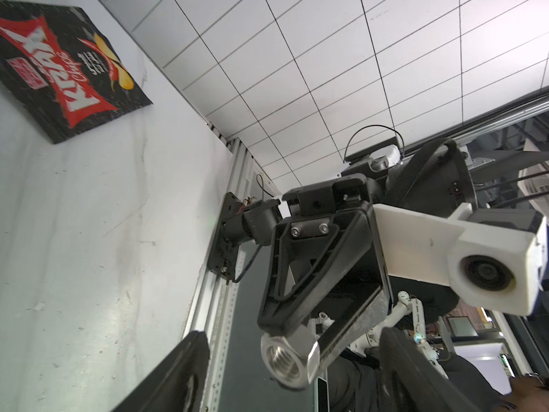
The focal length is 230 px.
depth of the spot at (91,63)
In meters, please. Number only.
0.374
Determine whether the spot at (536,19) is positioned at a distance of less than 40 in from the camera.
Yes
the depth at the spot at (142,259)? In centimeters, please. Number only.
36.7
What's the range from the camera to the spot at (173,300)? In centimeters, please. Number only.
39.0
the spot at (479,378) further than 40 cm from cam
Yes
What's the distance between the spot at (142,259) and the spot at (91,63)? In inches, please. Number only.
11.6
